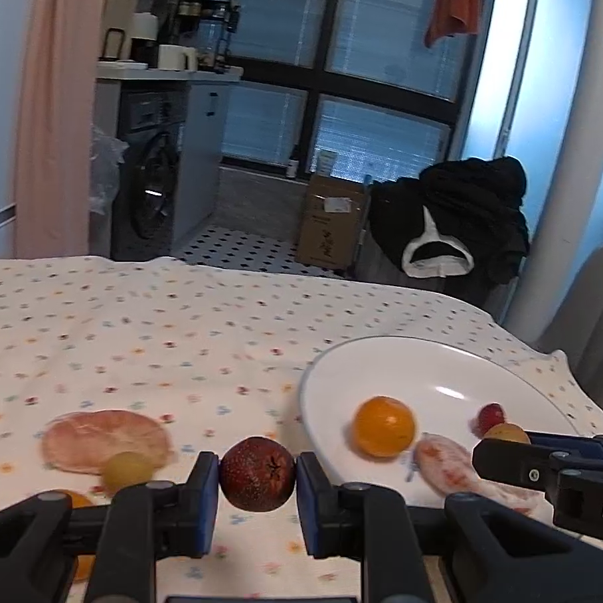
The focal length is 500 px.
Q1. To move the white plate at (443, 384) onto the spot where the orange at (384, 426) is, which way and how far in camera left/right, up/down and forward/back?
A1. Left 6.7 centimeters; down 1.8 centimeters; back 7.5 centimeters

Q2. Is the orange at (384, 426) narrow enough to grasp if the fingers open to 6.6 centimeters?
A2. Yes

